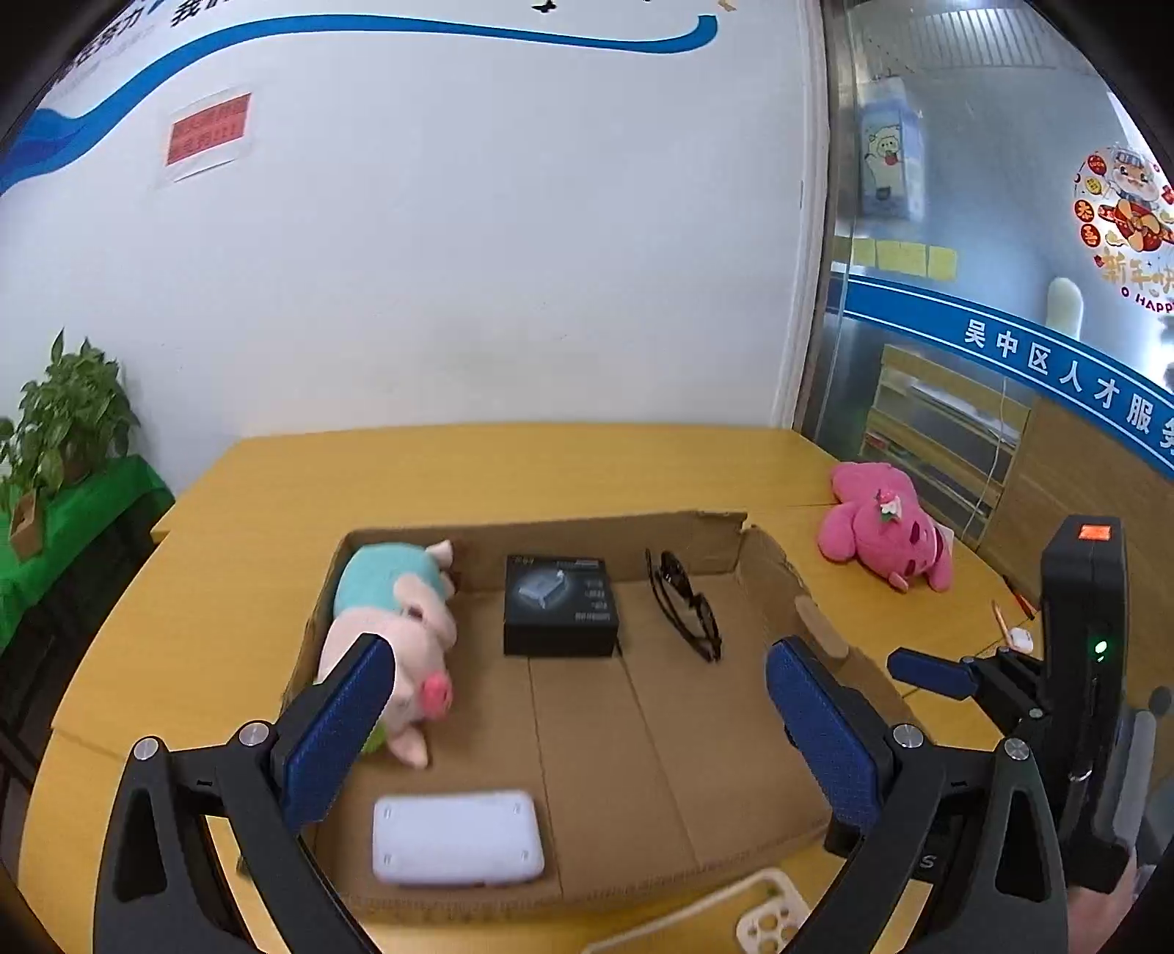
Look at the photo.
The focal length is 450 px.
Operator: Taking the pink plush toy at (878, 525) as the fixed target, in which direction, right or left, must the white phone case at (478, 836) travel within the frame?
Robot: Right.
Operator: Judging by the photo, is the pink plush toy more to the left or more to the right than the black box at (560, 604)?
Robot: Right.
Operator: In the photo, is the cardboard box at (662, 773) further right or further left than the pink plush toy?
Robot: Left.
Operator: With the white phone case at (478, 836) as the reference, is the pink plush toy down or up on screen?
Robot: Up.
Operator: Is the white phone case at (478, 836) closer to the camera than the pink plush toy? Answer closer if so, farther if not.
Robot: Closer.
Operator: Is the black box at (560, 604) farther from or closer to the camera than the white phone case at (478, 836)? State which.
Robot: Farther.
Operator: Is the black box at (560, 604) under 200 mm wide? Reply YES or NO.
Robot: YES.
Operator: If someone dragged the cardboard box at (662, 773) to the pink plush toy, would that drag bring the object closer to the camera or farther from it?
Robot: Farther.
